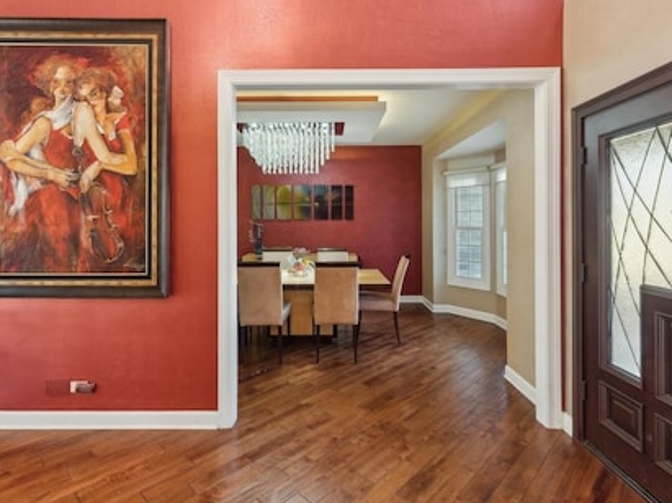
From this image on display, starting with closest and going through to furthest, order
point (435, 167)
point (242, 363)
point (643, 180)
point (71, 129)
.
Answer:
1. point (643, 180)
2. point (71, 129)
3. point (242, 363)
4. point (435, 167)

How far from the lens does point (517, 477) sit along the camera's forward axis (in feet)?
7.54

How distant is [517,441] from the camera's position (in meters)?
2.65

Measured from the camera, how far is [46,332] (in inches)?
102

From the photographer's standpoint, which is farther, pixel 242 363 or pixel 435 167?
pixel 435 167

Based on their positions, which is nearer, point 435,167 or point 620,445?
point 620,445

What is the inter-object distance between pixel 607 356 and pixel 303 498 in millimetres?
1788

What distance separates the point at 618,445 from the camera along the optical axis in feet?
7.60

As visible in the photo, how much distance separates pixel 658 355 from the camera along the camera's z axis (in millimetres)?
2022

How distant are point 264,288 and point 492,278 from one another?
10.8ft

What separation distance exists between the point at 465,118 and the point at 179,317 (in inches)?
154

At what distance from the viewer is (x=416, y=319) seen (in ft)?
19.3

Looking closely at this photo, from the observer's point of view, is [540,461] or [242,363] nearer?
[540,461]

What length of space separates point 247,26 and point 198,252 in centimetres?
149

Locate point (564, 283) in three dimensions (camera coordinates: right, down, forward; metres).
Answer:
(1.44, 0.18, 2.67)

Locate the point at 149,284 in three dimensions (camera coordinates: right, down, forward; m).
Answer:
(-1.19, 0.20, 2.56)

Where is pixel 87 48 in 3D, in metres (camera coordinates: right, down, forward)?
(-1.58, -1.29, 2.40)

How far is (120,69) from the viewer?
2419mm

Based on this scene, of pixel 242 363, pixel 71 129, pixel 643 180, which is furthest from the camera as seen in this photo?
pixel 242 363

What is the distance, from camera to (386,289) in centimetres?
703

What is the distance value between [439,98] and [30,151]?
366 cm

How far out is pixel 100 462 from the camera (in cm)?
232

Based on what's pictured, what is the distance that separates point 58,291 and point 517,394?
3.35 meters
